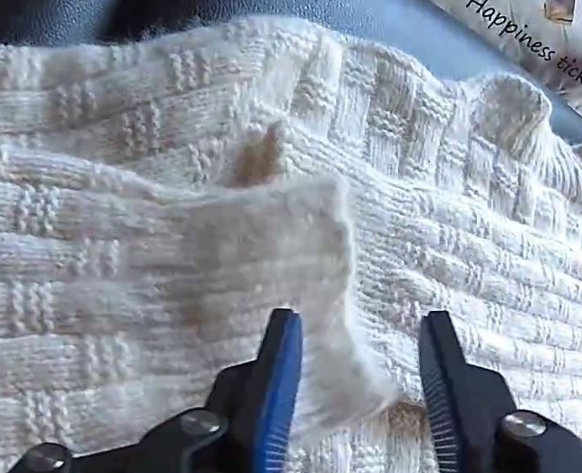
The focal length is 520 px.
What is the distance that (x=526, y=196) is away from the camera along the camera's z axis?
260 millimetres

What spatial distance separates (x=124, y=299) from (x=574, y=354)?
0.234m

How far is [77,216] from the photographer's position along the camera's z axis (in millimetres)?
146

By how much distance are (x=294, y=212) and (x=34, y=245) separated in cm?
8.0

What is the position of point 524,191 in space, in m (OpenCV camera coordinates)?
(0.127, -0.023, 0.259)

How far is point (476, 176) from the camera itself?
24.2 centimetres

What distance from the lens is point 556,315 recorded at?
9.70 inches

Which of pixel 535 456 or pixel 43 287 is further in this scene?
pixel 43 287

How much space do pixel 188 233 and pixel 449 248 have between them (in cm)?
11.4

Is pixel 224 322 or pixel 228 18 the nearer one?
pixel 224 322

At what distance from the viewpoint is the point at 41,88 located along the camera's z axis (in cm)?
15.1

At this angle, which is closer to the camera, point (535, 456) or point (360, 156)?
point (535, 456)

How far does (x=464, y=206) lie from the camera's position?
224mm

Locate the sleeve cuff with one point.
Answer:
(275, 254)

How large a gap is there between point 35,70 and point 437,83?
0.595ft

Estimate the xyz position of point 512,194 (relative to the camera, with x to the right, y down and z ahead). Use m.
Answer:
(0.117, -0.021, 0.254)

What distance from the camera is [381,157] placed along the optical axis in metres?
0.213

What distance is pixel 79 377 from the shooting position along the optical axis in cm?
13.6
